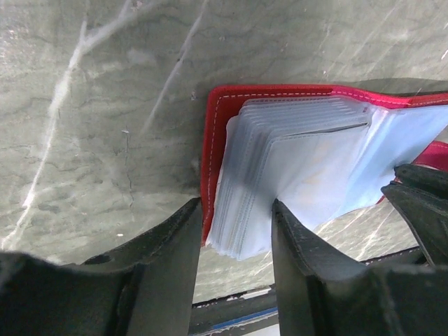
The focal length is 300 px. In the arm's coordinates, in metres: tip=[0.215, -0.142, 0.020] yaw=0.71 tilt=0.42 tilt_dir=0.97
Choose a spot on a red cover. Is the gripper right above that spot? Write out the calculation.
Red cover: at (443, 157)
Where the gripper would land: (237, 205)
Error right in the picture ≈ 0.156 m
Error up in the picture ≈ -0.024 m (measured parallel to the ground, though from here the point appears above the landing spot)
Picture right, in the arm's axes = (cos(yaw), sin(yaw)) = (cos(0.71), sin(0.71)) = (0.758, 0.652)
Picture up, in the arm's axes = (-sin(yaw), cos(yaw)) = (-0.652, 0.758)
Move = error right * picture right + error up * picture up = 0.156 * (0.758, 0.652) + (-0.024) * (-0.652, 0.758) = (0.134, 0.084) m
Target = tip + move = (0.215, -0.142) + (0.134, 0.084) = (0.349, -0.058) m
Distance to move = sqrt(0.134^2 + 0.084^2) = 0.158 m
Lined up (within 0.02 m)? 0.158 >= 0.02, so no
